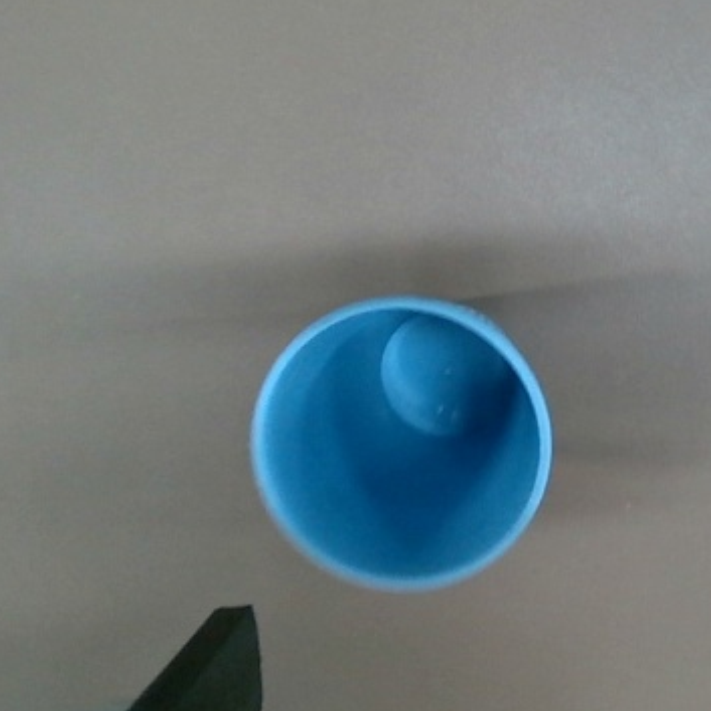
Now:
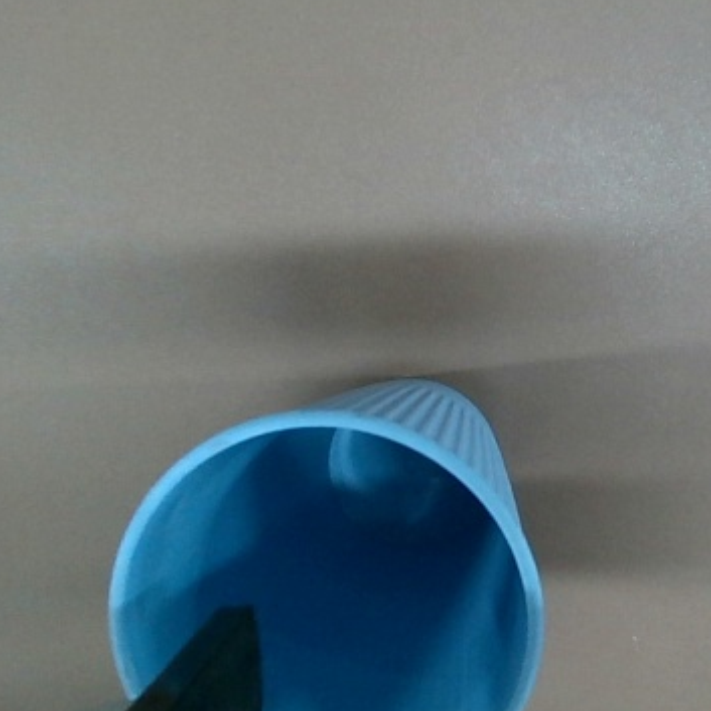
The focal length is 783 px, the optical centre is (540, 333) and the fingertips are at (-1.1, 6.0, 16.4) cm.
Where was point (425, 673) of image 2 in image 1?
[469, 508]
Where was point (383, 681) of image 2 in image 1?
[439, 514]
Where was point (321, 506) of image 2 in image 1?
[378, 410]
